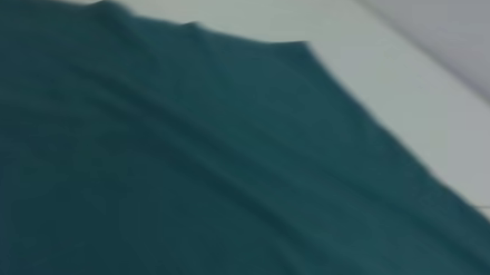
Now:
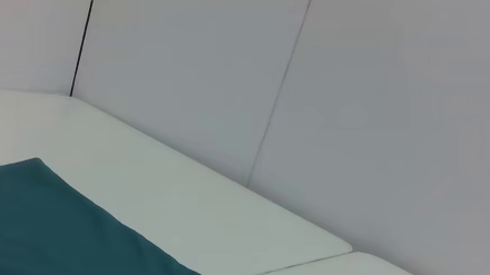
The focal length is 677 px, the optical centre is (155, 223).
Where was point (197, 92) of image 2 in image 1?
[479, 5]
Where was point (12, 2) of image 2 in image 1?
out of view
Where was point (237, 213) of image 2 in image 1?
out of view
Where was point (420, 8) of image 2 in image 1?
out of view
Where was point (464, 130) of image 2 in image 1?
out of view
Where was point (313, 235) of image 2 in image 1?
out of view
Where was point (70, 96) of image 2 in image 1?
out of view
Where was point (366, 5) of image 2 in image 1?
out of view
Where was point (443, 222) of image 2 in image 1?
out of view
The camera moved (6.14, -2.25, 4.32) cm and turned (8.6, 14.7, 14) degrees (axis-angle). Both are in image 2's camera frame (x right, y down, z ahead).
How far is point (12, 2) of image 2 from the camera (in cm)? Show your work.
In image 1: out of view, so can't triangulate
Depth by eye ~ 103.3 cm
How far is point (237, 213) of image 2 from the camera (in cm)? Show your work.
In image 1: out of view, so can't triangulate
Depth by eye ~ 85.5 cm
